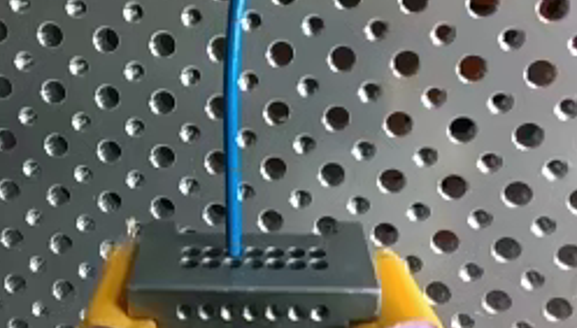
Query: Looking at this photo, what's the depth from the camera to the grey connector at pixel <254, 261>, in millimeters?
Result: 119
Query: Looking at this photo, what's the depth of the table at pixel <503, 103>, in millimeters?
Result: 227
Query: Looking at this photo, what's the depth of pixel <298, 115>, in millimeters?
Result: 235
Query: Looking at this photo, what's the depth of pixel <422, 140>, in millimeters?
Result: 233
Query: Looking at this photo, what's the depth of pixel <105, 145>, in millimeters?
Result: 250
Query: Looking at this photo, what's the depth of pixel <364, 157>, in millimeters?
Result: 239
